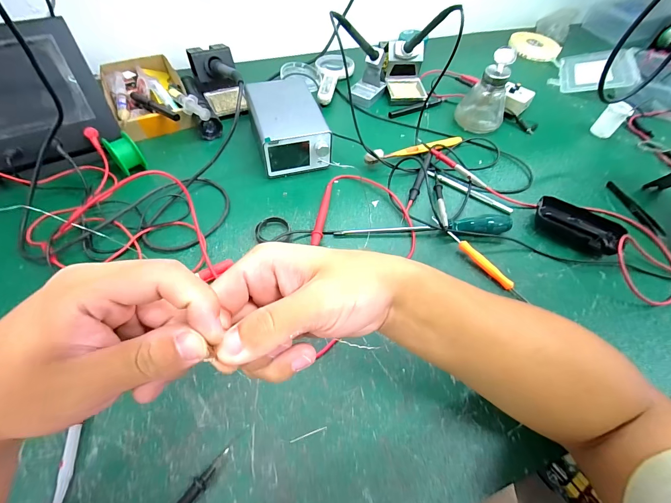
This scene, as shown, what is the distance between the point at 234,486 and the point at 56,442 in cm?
15.7

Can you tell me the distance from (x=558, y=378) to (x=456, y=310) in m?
0.09

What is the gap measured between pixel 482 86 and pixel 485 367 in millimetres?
490

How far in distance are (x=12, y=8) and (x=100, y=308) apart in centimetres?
66.1

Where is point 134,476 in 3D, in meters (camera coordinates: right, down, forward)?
(-0.166, 0.186, 0.263)

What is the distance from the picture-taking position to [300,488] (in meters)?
0.27

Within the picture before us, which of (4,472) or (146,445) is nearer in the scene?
(4,472)

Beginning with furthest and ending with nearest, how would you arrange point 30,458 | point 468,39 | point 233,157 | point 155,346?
point 468,39
point 233,157
point 30,458
point 155,346

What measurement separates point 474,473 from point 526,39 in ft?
3.03

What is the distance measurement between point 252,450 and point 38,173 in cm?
42.5

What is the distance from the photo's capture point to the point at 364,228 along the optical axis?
16.97 inches

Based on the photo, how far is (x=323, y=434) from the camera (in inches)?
11.35

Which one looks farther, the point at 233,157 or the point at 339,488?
the point at 233,157

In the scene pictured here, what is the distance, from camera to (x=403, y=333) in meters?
0.23

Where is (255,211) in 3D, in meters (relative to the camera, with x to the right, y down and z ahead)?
(-0.111, -0.056, 0.437)

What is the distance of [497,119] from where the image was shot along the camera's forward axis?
55.6cm

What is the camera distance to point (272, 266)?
18.1 centimetres

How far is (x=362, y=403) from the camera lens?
30.6 cm

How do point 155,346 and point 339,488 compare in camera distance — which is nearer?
point 155,346

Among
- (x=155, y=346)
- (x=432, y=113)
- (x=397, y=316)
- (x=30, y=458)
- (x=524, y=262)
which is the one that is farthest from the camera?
(x=432, y=113)

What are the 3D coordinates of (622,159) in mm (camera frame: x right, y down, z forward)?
(496, -160, 550)

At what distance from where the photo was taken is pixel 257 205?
443mm

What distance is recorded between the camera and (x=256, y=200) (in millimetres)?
448
